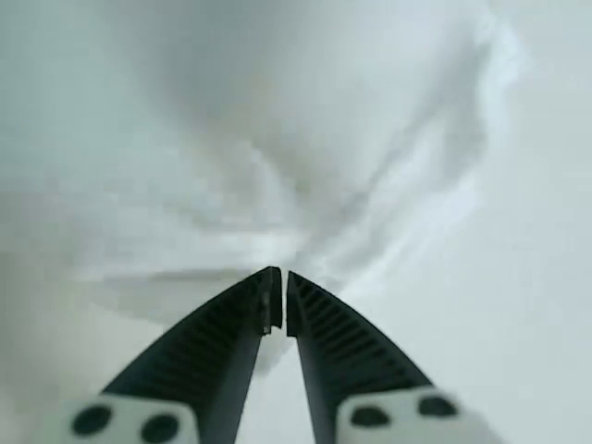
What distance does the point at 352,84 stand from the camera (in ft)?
0.43

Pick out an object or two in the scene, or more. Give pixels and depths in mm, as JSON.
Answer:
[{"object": "wrinkled white shirt", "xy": [278, 166], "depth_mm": 144}]

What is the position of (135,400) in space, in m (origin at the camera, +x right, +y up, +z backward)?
(-0.031, -0.032, -0.076)

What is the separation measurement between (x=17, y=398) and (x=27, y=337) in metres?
0.04

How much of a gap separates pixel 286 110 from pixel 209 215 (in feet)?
0.16

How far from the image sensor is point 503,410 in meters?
0.19

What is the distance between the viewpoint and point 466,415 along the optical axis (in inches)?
2.91

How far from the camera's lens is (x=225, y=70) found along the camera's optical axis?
0.431 ft

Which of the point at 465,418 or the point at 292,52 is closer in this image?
the point at 465,418

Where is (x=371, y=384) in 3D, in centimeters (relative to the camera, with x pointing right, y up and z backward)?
(1.4, -3.3, -8.5)

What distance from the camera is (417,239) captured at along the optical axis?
0.15 m

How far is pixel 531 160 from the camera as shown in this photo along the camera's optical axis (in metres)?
0.14

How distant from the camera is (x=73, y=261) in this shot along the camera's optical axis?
0.16 m

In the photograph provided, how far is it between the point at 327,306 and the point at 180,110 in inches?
3.12

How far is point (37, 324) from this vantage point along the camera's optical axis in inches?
6.90

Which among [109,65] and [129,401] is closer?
[129,401]

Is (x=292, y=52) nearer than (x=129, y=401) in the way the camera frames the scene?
No

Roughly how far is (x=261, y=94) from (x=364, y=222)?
58 mm
